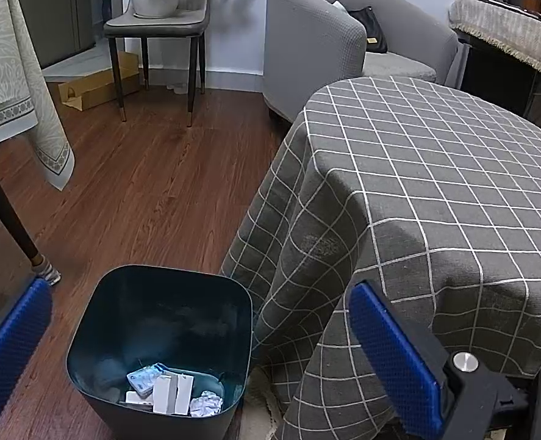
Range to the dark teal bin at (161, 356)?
Approx. 683 mm.
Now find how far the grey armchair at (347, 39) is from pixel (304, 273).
Approx. 850 mm.
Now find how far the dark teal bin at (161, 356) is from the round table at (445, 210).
Approx. 589 mm.
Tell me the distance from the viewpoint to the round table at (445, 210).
Approx. 308 mm.
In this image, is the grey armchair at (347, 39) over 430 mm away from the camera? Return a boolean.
True
